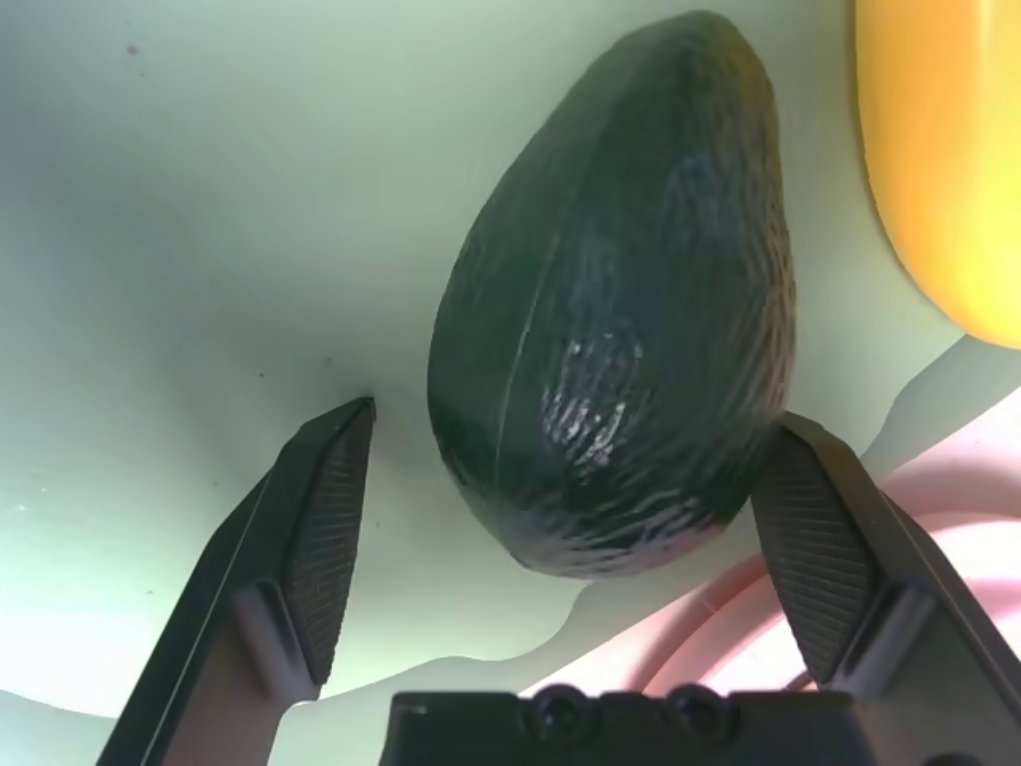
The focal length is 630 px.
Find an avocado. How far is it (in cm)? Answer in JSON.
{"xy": [611, 355], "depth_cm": 8.8}
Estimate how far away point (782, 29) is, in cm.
12.3
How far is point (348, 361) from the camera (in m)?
0.129
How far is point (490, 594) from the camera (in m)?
0.161
